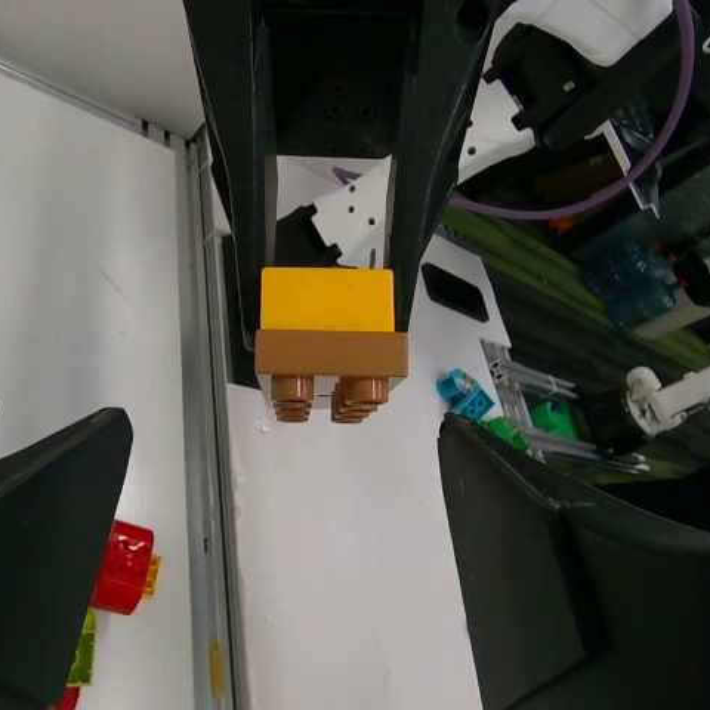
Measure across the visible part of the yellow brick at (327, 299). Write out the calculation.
True span ~ 3.2 cm
Edges: (262, 299), (392, 299)
Span in pixels = 392 - 262 = 130 px
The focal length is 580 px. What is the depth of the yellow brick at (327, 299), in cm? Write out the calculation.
Distance = focal length * true span / span in pixels = 580 * 3.2 / 130 = 14.3 cm
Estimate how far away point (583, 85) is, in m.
0.42
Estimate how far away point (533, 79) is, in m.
0.44
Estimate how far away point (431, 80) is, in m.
0.14
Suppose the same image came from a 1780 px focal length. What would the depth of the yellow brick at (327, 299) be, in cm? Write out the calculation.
Distance = focal length * true span / span in pixels = 1780 * 3.2 / 130 = 43.8 cm
